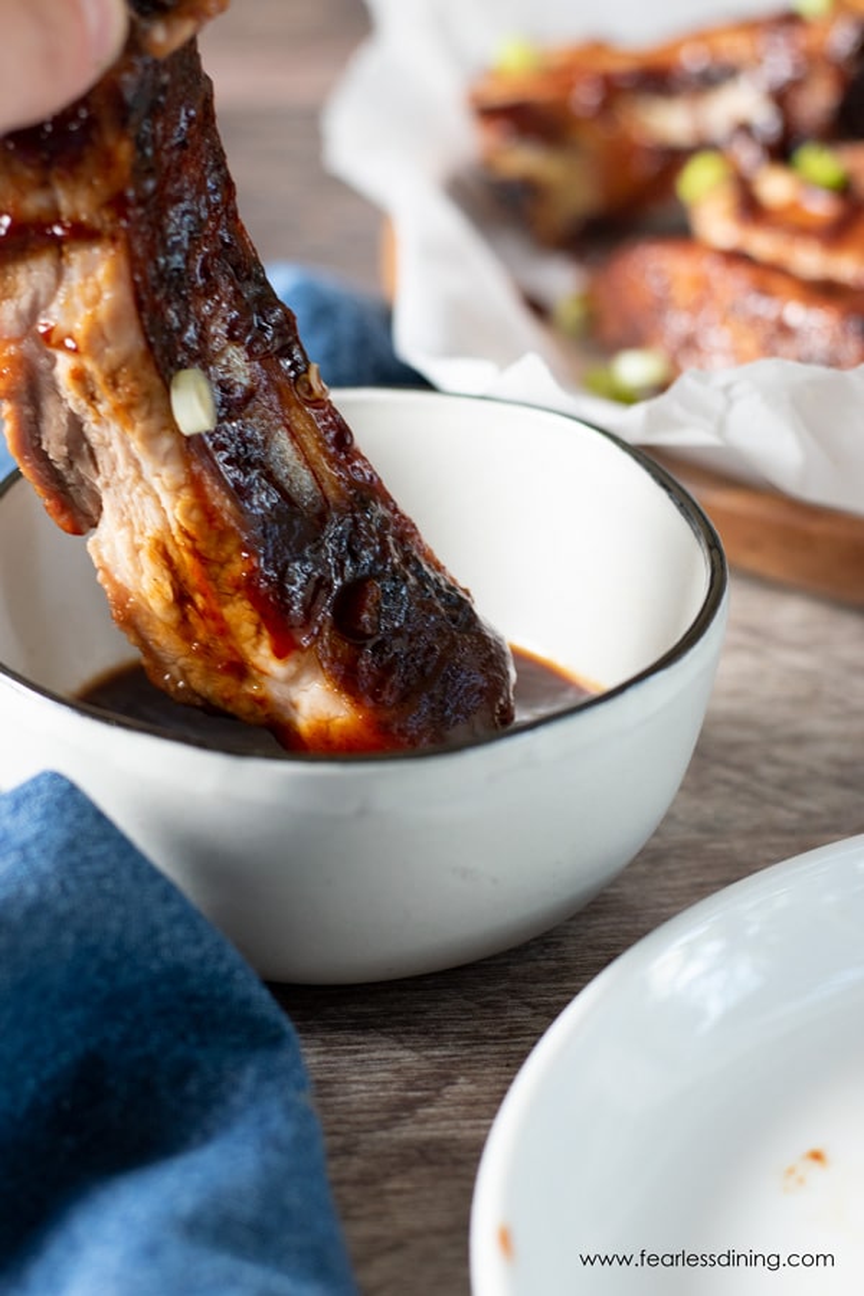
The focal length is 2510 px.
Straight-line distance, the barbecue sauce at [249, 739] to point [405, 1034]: 5.1 centimeters.
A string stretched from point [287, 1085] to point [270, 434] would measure 9.1 centimeters.
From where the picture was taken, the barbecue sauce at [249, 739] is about 38.0 centimeters away.
